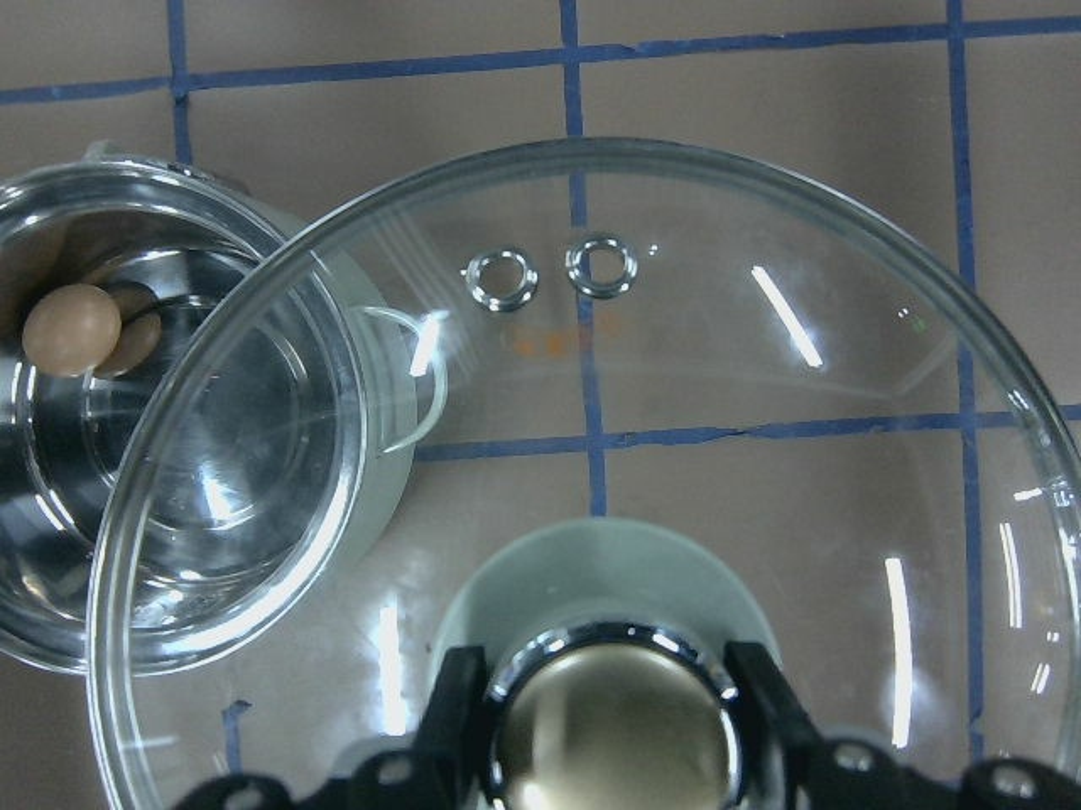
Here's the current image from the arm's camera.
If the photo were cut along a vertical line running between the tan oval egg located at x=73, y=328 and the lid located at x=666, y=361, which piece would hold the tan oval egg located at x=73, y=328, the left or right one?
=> left
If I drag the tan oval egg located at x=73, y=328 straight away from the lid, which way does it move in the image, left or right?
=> left
